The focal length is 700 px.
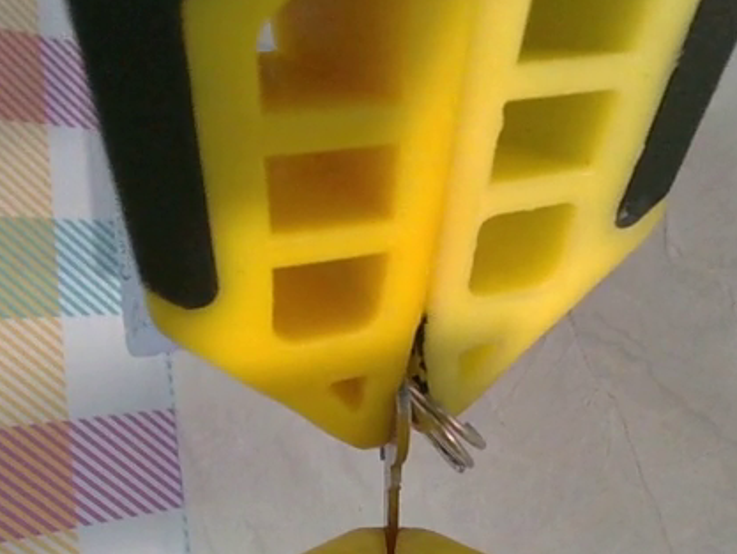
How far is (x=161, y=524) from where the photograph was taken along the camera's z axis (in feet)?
1.947

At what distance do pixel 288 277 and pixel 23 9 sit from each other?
70.1cm

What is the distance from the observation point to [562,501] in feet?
0.856

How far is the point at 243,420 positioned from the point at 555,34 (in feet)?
1.496

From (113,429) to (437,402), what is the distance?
1.879ft

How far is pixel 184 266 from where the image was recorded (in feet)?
0.177

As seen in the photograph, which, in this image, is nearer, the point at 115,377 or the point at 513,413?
the point at 513,413

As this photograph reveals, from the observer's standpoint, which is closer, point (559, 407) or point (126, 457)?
point (559, 407)

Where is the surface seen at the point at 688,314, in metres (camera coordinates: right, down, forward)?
(0.104, 0.012, 0.221)

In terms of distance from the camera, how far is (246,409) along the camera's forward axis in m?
0.480

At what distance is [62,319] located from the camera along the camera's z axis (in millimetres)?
594

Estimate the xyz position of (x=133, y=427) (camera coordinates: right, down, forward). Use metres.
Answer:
(-0.204, 0.131, 0.602)

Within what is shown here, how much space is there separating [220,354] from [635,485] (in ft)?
0.703

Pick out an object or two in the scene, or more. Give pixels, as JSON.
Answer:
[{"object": "thin ringed key", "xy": [396, 492]}]

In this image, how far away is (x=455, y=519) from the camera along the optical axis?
30.9cm

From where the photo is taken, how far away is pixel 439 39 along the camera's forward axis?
0.162 ft

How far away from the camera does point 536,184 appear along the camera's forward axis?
2.38 inches

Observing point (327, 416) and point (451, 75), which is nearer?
point (451, 75)
